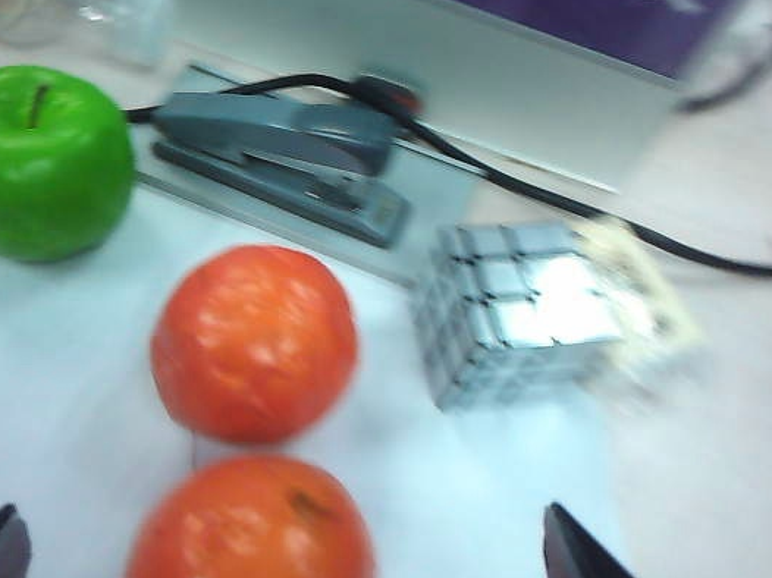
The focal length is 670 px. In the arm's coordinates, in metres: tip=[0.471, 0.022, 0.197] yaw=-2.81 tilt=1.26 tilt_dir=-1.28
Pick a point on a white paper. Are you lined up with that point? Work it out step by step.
White paper: at (12, 389)
Where the gripper would land if lowered vertically: below the image
Error right in the image ~ -0.106 m
Error up in the image ~ 0.096 m
Image right, in the arm's axes = (cos(yaw), sin(yaw)) = (cos(-2.81), sin(-2.81)) = (-0.946, -0.326)
Image up, in the arm's axes = (-sin(yaw), cos(yaw)) = (0.326, -0.946)
Move = error right * image right + error up * image up = -0.106 * (-0.946, -0.326) + 0.096 * (0.326, -0.946) = (0.132, -0.056) m
New position = tip + move = (0.471, 0.022) + (0.132, -0.056) = (0.603, -0.034) m
Distance to move = sqrt(0.132**2 + (-0.056)**2) = 0.143 m
Lined up (within 0.02 m)? 0.143 >= 0.02, so no
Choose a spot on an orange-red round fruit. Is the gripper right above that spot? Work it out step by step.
Orange-red round fruit: at (254, 341)
Where the gripper would land if lowered vertically: below the image
Error right in the image ~ -0.010 m
Error up in the image ~ 0.084 m
Image right, in the arm's axes = (cos(yaw), sin(yaw)) = (cos(-2.81), sin(-2.81)) = (-0.946, -0.326)
Image up, in the arm's axes = (-sin(yaw), cos(yaw)) = (0.326, -0.946)
Move = error right * image right + error up * image up = -0.010 * (-0.946, -0.326) + 0.084 * (0.326, -0.946) = (0.037, -0.076) m
New position = tip + move = (0.471, 0.022) + (0.037, -0.076) = (0.508, -0.054) m
Distance to move = sqrt(0.037**2 + (-0.076)**2) = 0.085 m
Lined up (within 0.02 m)? 0.085 >= 0.02, so no
